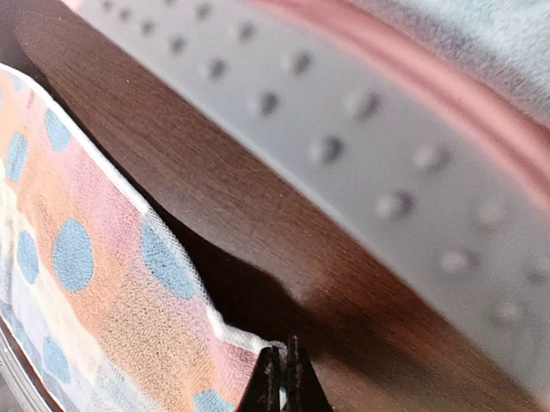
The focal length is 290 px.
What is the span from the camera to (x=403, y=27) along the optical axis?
0.08 meters

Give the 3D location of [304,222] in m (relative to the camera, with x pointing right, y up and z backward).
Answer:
(0.009, -0.007, -0.107)

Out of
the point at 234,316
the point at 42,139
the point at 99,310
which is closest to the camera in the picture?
the point at 234,316

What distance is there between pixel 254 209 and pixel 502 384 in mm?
131

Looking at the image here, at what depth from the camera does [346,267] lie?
10.3 centimetres

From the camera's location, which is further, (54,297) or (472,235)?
(54,297)

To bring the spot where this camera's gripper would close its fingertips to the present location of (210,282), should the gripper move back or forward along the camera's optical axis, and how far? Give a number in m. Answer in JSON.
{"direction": "forward", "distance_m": 0.029}

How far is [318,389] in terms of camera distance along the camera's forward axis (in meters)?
0.06

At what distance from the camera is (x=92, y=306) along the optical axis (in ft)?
0.48

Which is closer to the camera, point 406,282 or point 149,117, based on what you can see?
point 406,282

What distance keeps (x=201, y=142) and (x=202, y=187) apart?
19mm

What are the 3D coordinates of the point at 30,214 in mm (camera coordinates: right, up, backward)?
(-197, -8, -172)

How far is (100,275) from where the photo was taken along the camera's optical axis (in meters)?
0.14

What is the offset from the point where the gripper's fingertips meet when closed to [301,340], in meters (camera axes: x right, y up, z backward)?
(0.007, 0.000, -0.016)

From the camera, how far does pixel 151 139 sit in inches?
5.15

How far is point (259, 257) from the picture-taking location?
0.11 metres

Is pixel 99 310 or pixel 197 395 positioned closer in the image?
pixel 197 395

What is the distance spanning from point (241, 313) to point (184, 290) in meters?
0.03

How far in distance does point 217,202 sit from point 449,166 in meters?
0.09

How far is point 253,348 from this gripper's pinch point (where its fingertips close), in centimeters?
2.1

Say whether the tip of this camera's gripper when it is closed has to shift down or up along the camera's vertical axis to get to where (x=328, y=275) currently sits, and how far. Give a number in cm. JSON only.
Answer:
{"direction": "up", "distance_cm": 2.8}

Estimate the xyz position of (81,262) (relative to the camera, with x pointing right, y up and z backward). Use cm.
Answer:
(-12.2, -3.6, -14.8)

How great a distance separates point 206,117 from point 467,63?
0.10 metres

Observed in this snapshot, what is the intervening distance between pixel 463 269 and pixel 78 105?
22.6 centimetres

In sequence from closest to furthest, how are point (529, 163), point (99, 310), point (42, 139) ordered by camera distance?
point (529, 163), point (99, 310), point (42, 139)

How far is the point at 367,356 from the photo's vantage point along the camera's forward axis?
100 mm

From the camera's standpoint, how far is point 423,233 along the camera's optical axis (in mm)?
89
